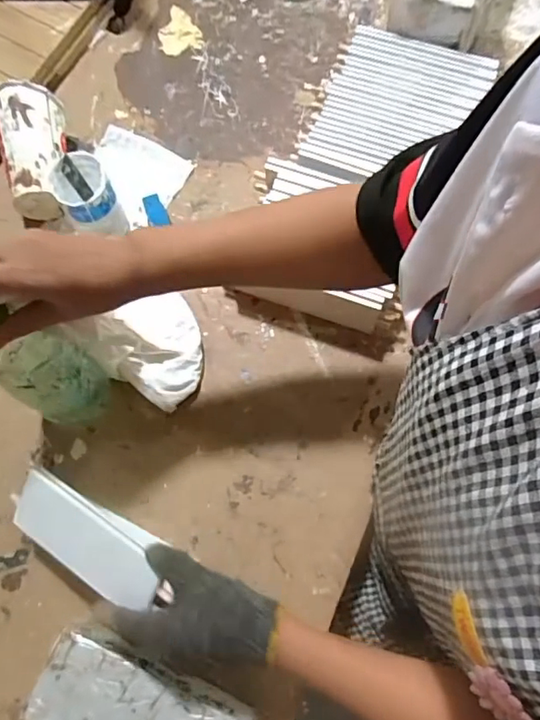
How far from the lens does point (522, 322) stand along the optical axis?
25.5 centimetres

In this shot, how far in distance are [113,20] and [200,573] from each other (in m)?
0.768

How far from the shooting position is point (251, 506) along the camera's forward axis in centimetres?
53.7

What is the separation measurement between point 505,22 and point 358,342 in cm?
52.1

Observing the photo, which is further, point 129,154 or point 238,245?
point 129,154

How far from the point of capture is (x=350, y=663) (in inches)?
14.36

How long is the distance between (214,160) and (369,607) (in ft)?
1.951

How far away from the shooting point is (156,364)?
59.6 centimetres

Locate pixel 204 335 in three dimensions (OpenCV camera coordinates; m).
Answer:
(-0.077, -0.022, 0.622)

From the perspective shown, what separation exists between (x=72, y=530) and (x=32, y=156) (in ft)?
1.422

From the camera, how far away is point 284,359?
60.7cm

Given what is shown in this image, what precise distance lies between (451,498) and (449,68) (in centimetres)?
58.0

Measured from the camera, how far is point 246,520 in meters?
0.531

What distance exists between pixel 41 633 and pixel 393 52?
779mm

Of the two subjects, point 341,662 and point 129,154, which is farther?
point 129,154

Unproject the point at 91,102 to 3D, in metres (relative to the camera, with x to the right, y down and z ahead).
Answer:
(-0.238, -0.334, 0.760)

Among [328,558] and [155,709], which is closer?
[155,709]

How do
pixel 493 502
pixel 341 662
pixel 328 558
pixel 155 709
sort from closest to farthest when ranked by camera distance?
1. pixel 493 502
2. pixel 341 662
3. pixel 155 709
4. pixel 328 558

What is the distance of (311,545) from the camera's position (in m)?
0.520

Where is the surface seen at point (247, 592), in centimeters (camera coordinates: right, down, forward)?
(-1.9, 19.7, 40.1)

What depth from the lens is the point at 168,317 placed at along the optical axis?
24.29 inches

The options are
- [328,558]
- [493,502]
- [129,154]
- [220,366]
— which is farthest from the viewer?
[129,154]

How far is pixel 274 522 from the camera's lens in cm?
52.9
